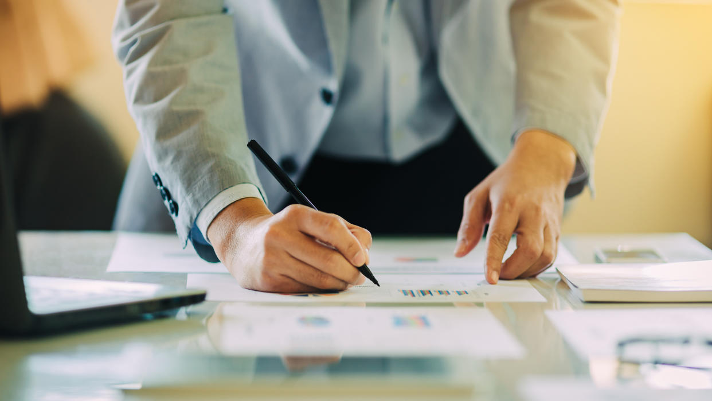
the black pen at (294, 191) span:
15.0cm
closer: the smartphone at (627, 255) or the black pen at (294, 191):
The black pen
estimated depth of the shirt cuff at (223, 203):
67.5cm
